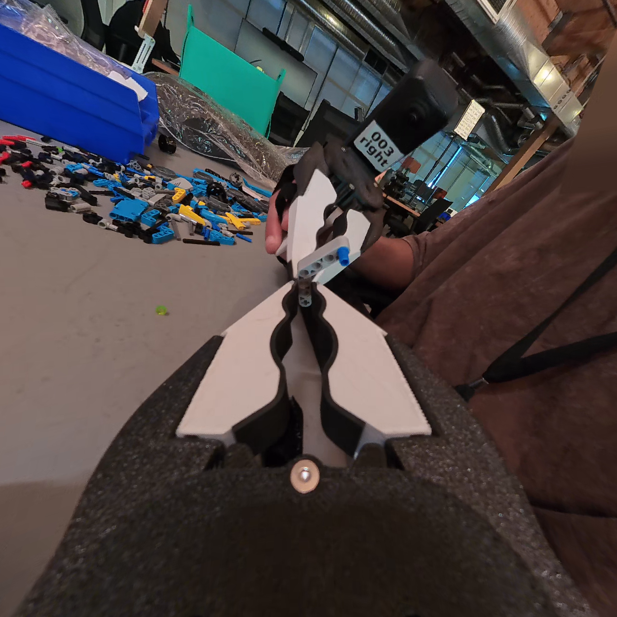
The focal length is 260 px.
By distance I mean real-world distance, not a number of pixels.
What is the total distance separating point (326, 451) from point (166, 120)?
720 mm

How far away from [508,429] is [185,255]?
1.190ft

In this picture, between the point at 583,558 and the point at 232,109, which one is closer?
the point at 583,558

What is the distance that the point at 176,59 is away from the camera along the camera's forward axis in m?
2.676

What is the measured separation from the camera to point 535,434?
0.209m

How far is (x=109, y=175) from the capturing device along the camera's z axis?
0.332 m

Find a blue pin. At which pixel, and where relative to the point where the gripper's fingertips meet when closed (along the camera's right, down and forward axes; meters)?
[343, 253], offset (0.016, -0.012, -0.030)

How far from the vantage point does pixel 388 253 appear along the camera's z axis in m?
0.389

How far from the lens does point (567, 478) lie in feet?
0.605

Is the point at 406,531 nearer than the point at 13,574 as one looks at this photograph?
Yes

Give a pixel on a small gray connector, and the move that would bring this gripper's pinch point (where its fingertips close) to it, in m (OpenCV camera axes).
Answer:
[304, 298], offset (-0.002, 0.009, -0.007)

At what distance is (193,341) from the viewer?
0.209 m

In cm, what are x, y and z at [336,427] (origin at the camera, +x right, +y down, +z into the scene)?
(0.8, 3.4, 7.4)

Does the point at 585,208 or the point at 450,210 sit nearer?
the point at 585,208

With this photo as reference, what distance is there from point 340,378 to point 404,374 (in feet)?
0.066

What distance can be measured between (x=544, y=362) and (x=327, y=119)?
1535 millimetres

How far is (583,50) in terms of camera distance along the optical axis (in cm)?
324.6

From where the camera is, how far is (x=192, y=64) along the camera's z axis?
3.464 feet

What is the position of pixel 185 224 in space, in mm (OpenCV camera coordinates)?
(-164, -112, 346)

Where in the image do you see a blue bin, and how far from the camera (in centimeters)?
(73, 100), 33.1 centimeters
